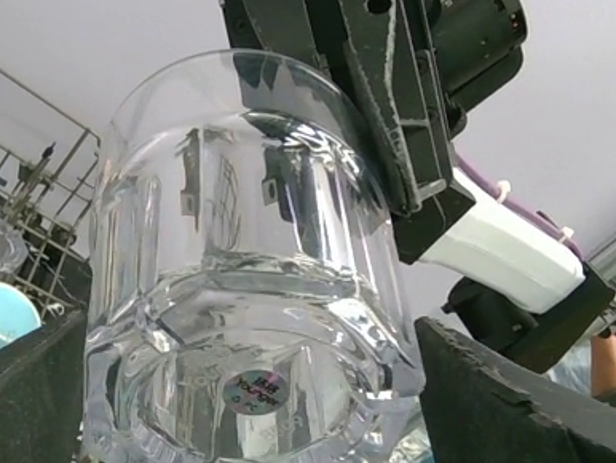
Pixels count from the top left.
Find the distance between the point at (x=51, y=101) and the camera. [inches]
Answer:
30.5 in from the camera.
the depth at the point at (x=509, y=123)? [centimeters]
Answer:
Around 75.9 cm.
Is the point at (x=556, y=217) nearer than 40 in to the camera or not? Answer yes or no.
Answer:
Yes.
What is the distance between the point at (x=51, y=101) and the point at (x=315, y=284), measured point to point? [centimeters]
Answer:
They're about 76.3 cm apart.
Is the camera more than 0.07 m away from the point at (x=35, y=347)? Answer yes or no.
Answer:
Yes.
